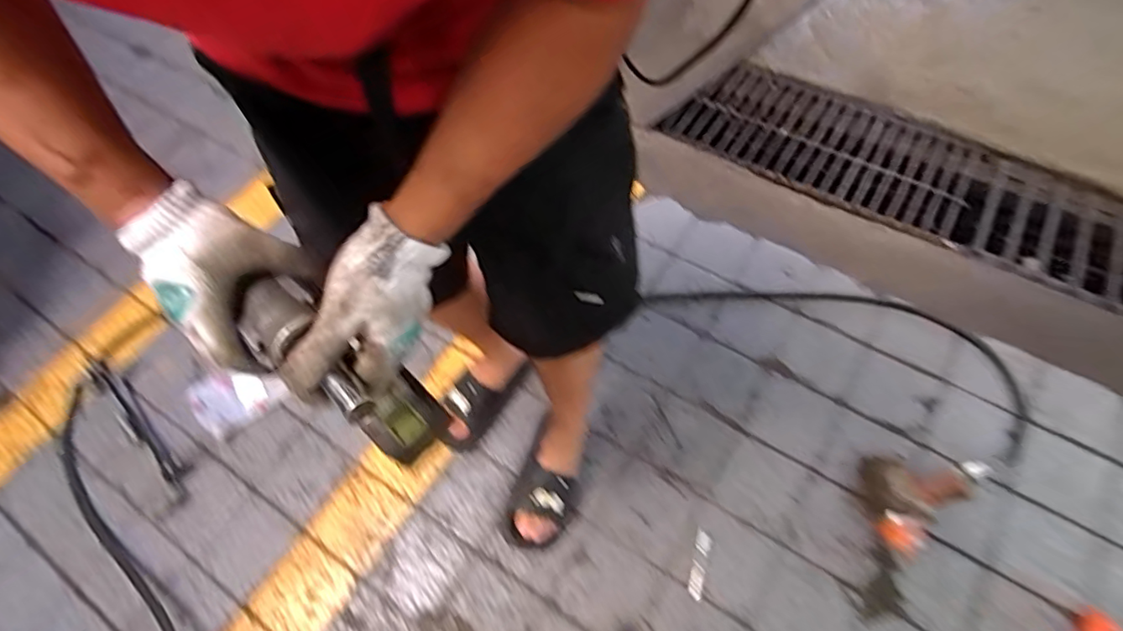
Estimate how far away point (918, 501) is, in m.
0.936
